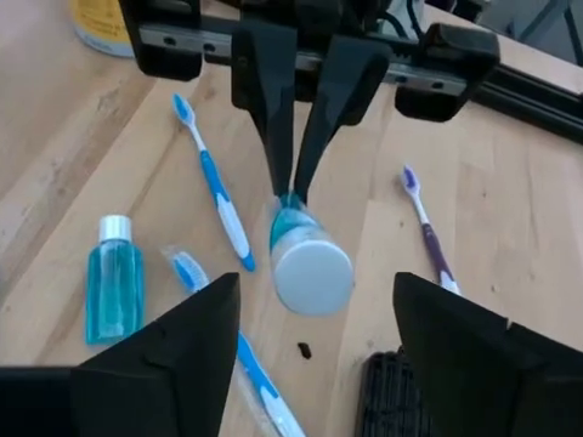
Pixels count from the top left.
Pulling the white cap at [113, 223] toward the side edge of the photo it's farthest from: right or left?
right

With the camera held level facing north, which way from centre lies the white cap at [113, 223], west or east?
west

